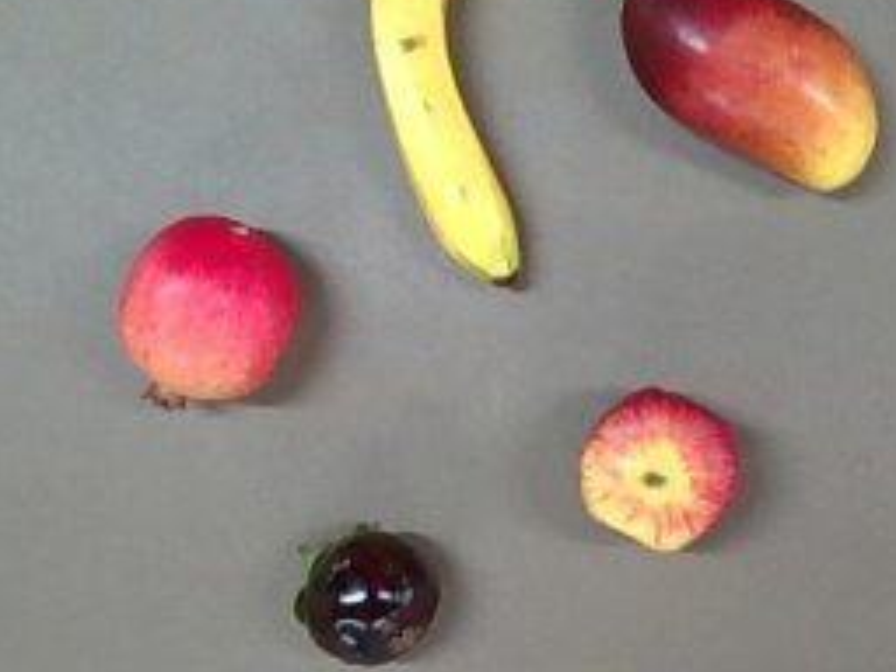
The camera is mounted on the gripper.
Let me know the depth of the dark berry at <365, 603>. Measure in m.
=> About 0.594 m
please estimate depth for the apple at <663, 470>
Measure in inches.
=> About 22.1 in
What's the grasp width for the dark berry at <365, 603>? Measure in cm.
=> About 5.8 cm
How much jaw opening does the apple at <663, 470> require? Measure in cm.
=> About 6.6 cm
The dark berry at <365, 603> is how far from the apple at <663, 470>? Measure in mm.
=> About 144 mm
